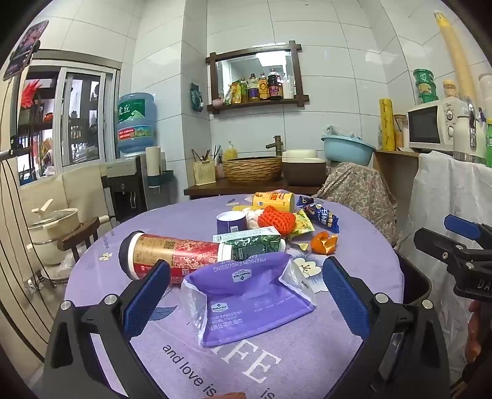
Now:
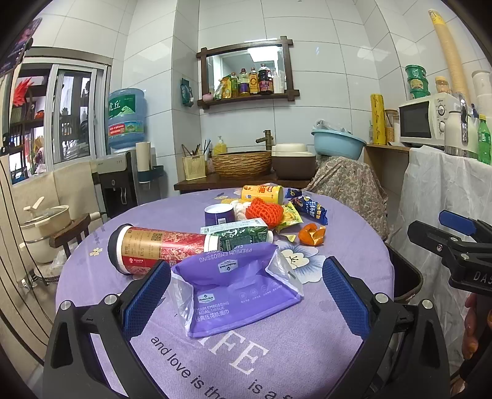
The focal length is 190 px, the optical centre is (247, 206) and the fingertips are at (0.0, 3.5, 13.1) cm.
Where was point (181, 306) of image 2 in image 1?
[195, 315]
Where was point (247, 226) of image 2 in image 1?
[260, 234]
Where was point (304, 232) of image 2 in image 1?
[316, 240]
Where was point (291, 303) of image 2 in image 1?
[304, 312]
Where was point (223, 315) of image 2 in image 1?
[236, 324]
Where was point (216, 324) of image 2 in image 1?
[230, 333]
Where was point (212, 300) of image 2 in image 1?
[225, 309]
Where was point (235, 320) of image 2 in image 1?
[248, 329]
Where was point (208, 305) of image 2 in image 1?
[222, 314]
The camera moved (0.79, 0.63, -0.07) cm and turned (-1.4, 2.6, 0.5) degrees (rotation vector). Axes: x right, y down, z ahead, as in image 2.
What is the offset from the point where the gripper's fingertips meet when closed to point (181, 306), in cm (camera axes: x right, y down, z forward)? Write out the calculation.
Same point in image 1: (195, 315)
Lens distortion: too large to triangulate
Estimated depth ≈ 18.2 cm
Right of the camera ≈ -7.3 cm
Down from the camera ≈ 11.3 cm
From the fingertips = (right, down, depth) - fingertips = (-7.3, 11.3, 18.2) - (0.0, 3.5, 13.1) = (-7.3, 7.8, 5.1) cm
Between the fingers? no
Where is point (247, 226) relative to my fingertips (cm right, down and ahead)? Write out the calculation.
Same point in image 1: (260, 234)
Lens distortion: small
With the camera's turn undone = (260, 234) rotated by (1.4, -2.6, -0.5) degrees = (252, 229)
Shift in x = 252 - 247 = 5 px, too small to triangulate
Estimated depth ≈ 33.5 cm
Right of the camera = (x - centre x) * depth / focal length = (247 - 247) * 33.5 / 190 = 0.0 cm
Down from the camera = (y - centre y) * depth / focal length = (226 - 206) * 33.5 / 190 = 3.5 cm
From the fingertips = (right, down, depth) - fingertips = (0.0, 3.5, 33.5) - (0.0, 3.5, 13.1) = (0.0, 0.0, 20.4) cm
Between the fingers? no
